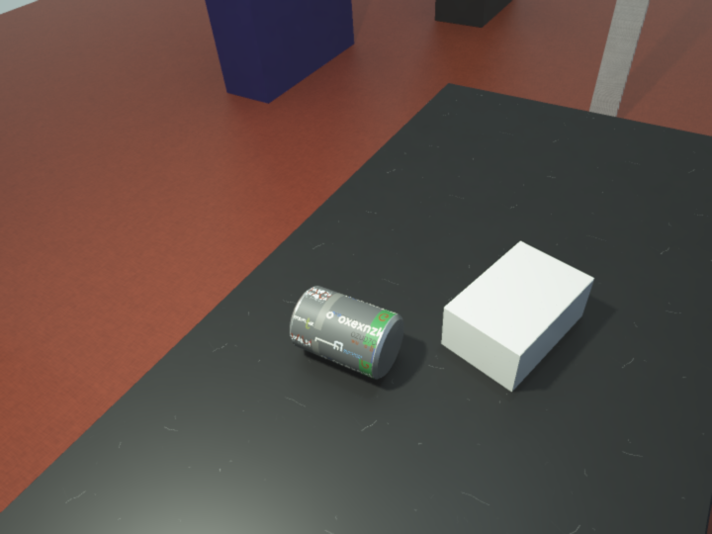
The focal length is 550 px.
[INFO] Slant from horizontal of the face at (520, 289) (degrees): 0
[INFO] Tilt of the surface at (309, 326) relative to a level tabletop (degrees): 51
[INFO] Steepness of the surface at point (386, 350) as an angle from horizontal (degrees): 89
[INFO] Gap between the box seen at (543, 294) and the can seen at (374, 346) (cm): 4
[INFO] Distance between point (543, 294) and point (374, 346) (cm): 20
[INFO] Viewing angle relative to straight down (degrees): 46
